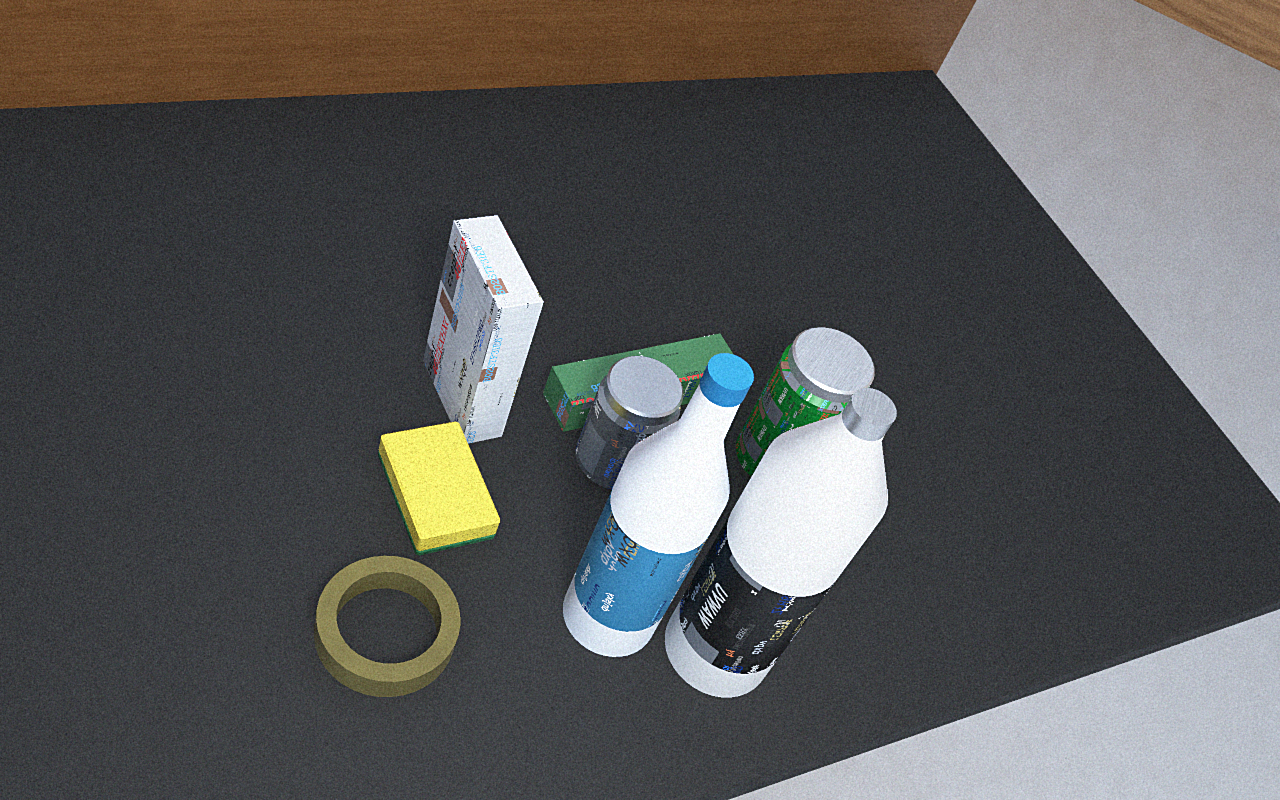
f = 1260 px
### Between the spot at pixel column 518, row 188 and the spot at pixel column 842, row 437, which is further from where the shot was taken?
The spot at pixel column 518, row 188

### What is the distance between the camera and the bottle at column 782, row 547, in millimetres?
832mm

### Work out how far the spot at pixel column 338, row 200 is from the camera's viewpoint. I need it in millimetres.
1212mm

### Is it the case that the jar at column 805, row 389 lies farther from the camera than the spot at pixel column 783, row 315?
No

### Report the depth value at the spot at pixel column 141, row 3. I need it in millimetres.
1141mm

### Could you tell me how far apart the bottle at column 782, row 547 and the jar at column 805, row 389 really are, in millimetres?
234mm

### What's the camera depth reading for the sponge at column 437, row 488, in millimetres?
999mm

